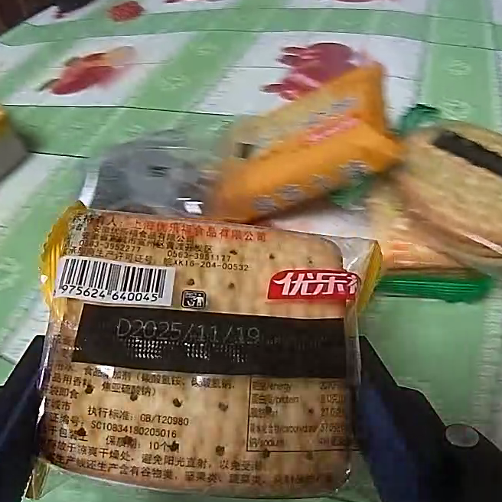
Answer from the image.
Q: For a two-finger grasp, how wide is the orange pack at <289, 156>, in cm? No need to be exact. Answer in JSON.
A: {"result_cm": 8}
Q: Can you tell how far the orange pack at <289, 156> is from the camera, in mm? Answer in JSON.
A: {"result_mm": 193}
